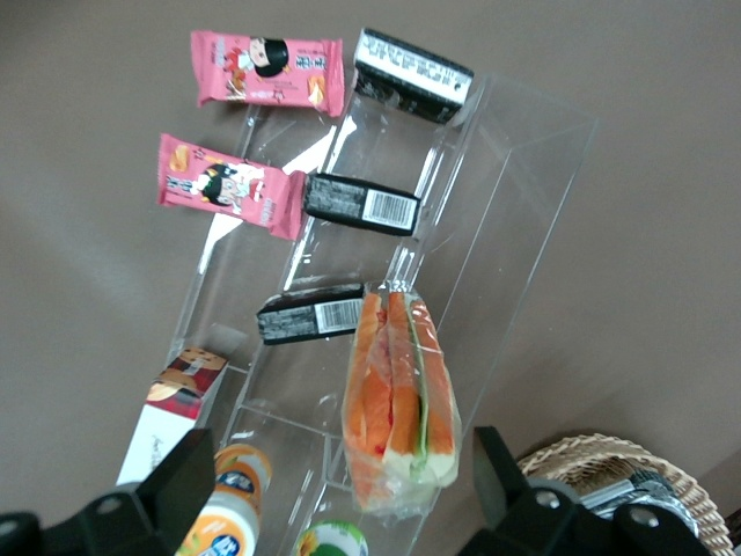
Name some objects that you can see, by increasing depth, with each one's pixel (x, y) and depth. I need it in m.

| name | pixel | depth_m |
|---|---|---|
| wrapped sandwich | [402, 423] | 0.200 |
| orange and white bottle | [228, 524] | 0.284 |
| black small box | [356, 203] | 0.286 |
| black small box | [332, 311] | 0.297 |
| red and white box | [180, 400] | 0.334 |
| pink snack package | [226, 67] | 0.340 |
| pink snack package | [196, 176] | 0.352 |
| clear acrylic display rack | [493, 182] | 0.430 |
| woven wicker basket | [587, 463] | 0.450 |

